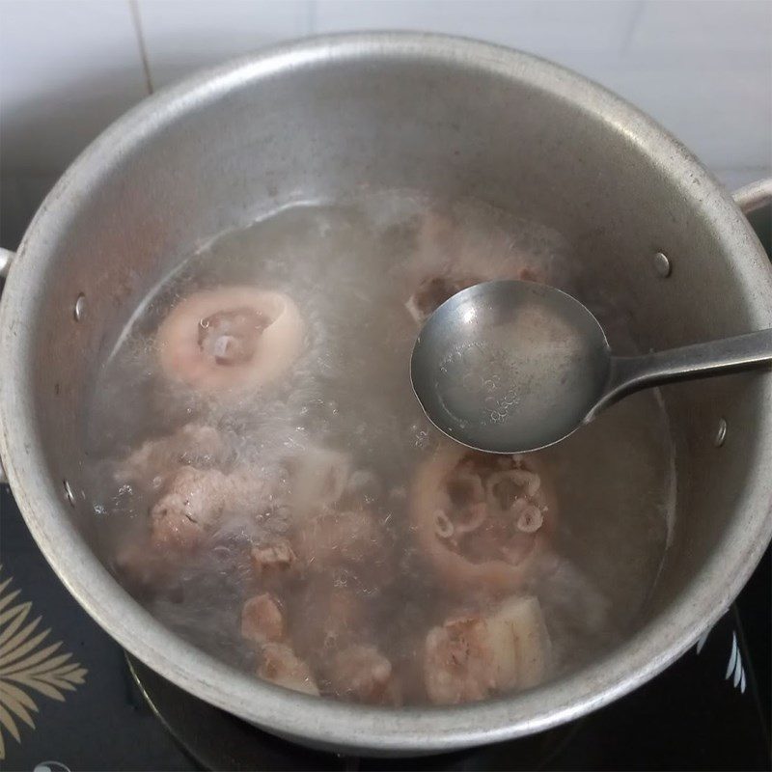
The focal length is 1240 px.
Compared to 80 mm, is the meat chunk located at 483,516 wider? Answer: no
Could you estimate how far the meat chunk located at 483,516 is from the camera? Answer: 19.3 in
